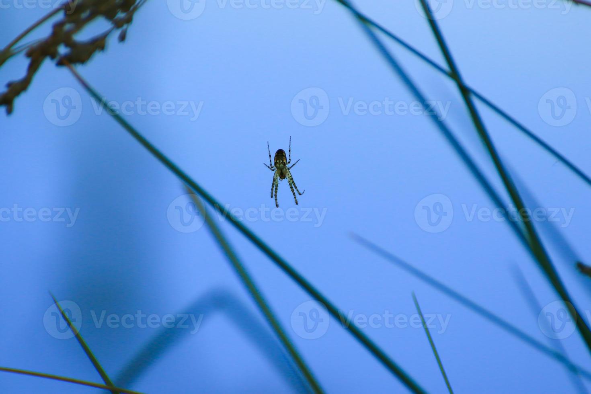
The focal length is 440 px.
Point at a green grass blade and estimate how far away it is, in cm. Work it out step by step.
Pixel: (448, 138)
Endpoints: (360, 21), (534, 256)
Size in pixels = sqrt((534 - 360)^2 + (256 - 21)^2) = 292 px
Real size: about 9.0 cm
Distance = focal length * real size / size in pixels = 440 * 9.0 / 292 = 13.6 cm
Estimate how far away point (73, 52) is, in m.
0.16
